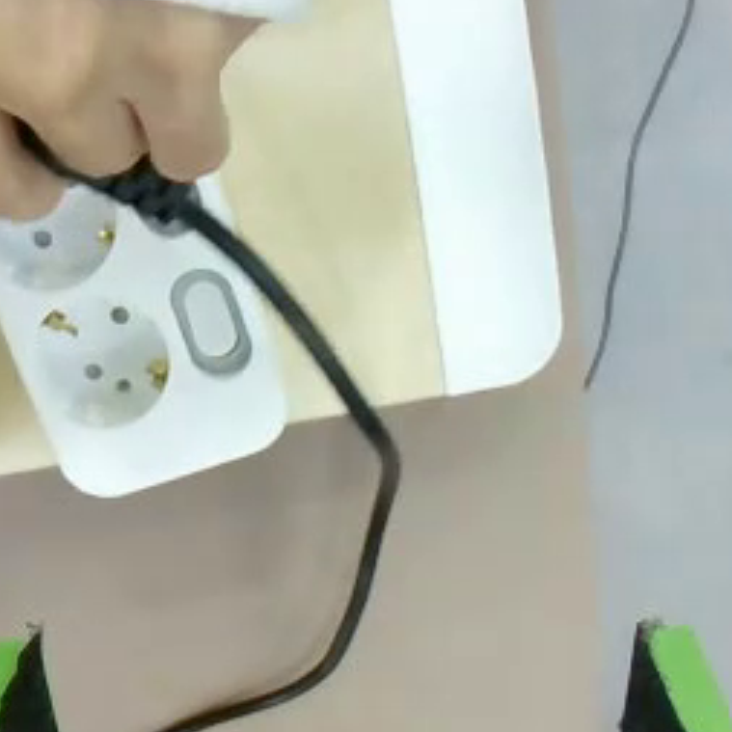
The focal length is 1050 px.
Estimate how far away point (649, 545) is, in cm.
148.3
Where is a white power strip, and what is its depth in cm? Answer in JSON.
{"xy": [134, 331], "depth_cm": 28.3}
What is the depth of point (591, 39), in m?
1.243
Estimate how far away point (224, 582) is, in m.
0.417
